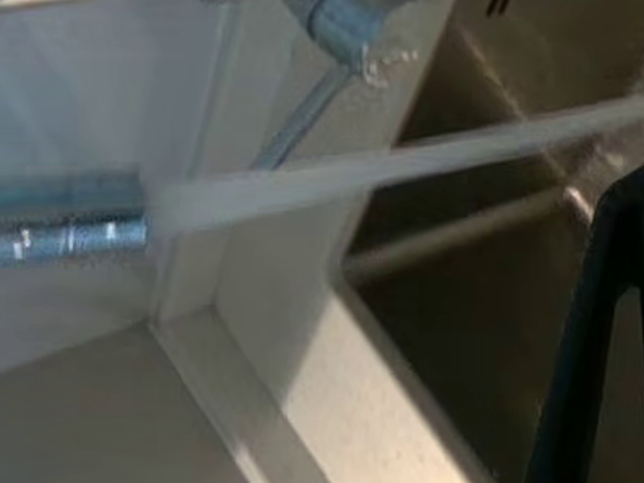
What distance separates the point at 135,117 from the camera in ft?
2.238

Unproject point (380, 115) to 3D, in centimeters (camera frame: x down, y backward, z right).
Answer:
(-7.6, -64.3, 3.7)

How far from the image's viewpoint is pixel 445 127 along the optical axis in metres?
0.650

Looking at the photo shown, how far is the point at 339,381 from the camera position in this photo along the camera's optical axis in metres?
0.776

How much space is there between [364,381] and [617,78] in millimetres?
275

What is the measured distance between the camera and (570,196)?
813 millimetres

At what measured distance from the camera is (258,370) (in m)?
0.884

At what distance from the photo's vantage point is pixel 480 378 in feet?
2.346

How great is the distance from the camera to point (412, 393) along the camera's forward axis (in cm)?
70.4

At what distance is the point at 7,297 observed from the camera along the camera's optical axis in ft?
2.548

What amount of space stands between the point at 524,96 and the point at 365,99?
0.339 ft

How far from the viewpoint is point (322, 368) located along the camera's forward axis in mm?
794

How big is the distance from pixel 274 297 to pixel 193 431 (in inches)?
5.06

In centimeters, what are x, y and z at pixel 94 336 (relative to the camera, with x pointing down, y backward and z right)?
(7.4, -88.2, -16.7)

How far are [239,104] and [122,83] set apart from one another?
8.6cm

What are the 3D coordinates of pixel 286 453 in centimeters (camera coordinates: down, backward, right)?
(16.5, -84.4, -2.3)
